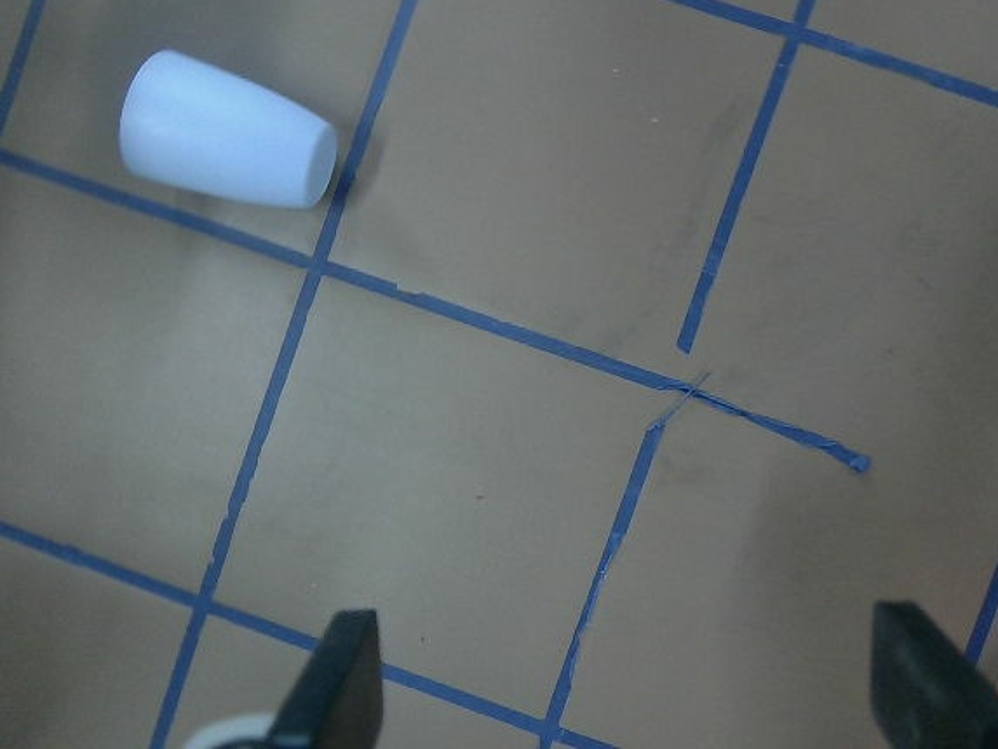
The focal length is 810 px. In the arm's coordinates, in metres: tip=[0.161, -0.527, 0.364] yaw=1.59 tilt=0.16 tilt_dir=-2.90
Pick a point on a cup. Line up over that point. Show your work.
Cup: at (202, 129)
Going straight down, the gripper lands at: (606, 452)
Gap right in the image ≈ -0.227 m
Gap up in the image ≈ 0.194 m
Image right, in the arm's axes = (cos(yaw), sin(yaw)) = (cos(1.59), sin(1.59)) = (-0.019, 1.000)
Image up, in the arm's axes = (-sin(yaw), cos(yaw)) = (-1.000, -0.019)
Move = gap right × image right + gap up × image up = -0.227 × (-0.019, 1.000) + 0.194 × (-1.000, -0.019) = (-0.190, -0.231) m
New position = tip + move = (0.161, -0.527) + (-0.190, -0.231) = (-0.029, -0.758) m
Distance to move = √((-0.190)² + (-0.231)²) = 0.299 m
Lined up before moving (within 0.02 m)? 0.299 ≥ 0.02, so no
